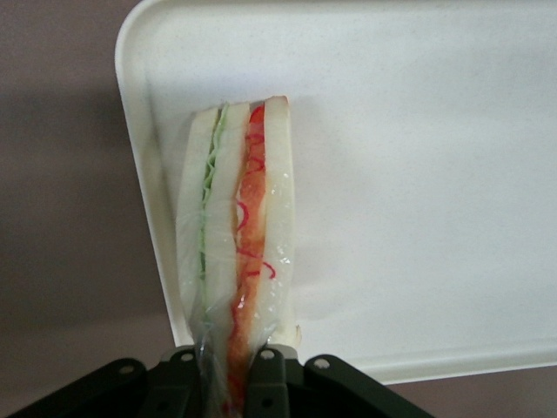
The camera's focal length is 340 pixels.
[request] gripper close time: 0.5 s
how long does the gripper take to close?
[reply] 0.5 s
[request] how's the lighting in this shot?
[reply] a bit dim
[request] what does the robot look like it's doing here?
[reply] it seems to be picking up or placing a wrapped sandwich on a white tray.
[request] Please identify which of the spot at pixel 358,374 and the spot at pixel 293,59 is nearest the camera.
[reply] The spot at pixel 358,374 is the nearer one.
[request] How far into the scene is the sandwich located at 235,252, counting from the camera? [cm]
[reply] That's 13.1 cm.
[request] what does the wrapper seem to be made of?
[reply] clear plastic
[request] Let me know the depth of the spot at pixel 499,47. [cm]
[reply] Roughly 18.4 cm.
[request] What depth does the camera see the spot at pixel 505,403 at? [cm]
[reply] I'd estimate 31.0 cm.
